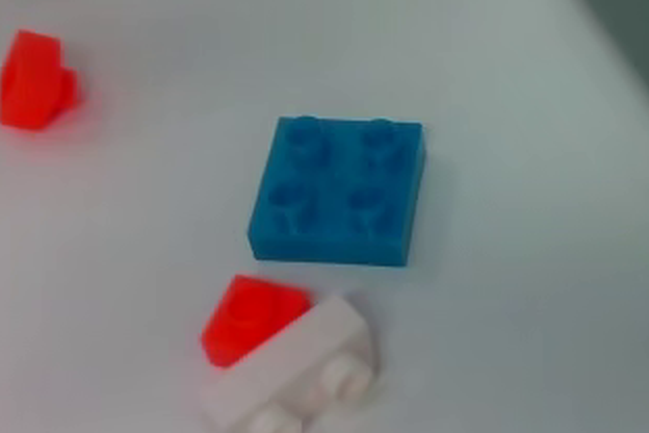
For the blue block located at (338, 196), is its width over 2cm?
yes
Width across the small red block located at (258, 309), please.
1.8cm
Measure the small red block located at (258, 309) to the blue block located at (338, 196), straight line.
2.9cm
